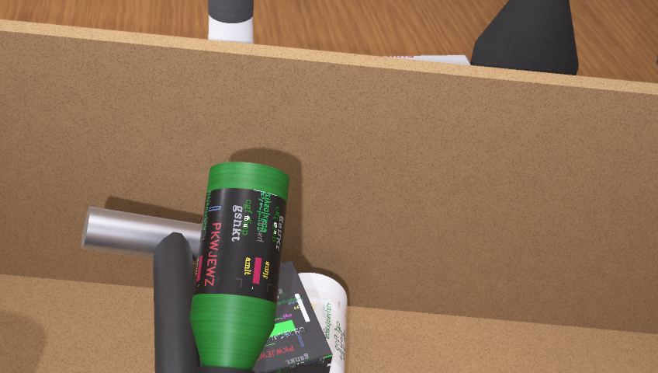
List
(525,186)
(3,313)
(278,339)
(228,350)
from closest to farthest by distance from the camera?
1. (228,350)
2. (278,339)
3. (525,186)
4. (3,313)

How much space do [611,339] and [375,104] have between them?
0.929 ft

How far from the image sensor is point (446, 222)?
1.781 feet

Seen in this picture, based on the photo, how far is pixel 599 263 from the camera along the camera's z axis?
0.562 m

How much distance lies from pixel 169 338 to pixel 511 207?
24.8 cm

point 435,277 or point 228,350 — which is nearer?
point 228,350

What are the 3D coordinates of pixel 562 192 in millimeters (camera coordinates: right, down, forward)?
(158, 4, 520)

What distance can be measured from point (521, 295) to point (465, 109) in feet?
0.591

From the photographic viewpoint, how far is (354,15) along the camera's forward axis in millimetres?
977

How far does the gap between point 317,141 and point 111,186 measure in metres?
0.151

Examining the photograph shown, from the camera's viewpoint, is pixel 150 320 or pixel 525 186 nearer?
pixel 525 186

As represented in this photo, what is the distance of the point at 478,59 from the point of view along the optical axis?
1.809 feet

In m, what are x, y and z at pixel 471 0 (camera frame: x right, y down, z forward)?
(0.192, -0.251, 1.038)

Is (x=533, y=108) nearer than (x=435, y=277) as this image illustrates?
Yes

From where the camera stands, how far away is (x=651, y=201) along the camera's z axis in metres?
0.522

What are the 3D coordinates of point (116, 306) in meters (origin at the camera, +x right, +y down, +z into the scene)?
(-0.161, 0.091, 0.584)

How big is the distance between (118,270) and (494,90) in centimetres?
31.3

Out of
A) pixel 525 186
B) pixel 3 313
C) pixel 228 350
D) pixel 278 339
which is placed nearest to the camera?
pixel 228 350

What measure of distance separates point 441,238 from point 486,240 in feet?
0.106

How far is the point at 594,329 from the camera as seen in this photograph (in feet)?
1.992

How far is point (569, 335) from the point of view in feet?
1.971

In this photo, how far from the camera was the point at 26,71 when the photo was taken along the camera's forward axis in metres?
0.478

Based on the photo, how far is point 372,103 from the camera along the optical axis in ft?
1.579
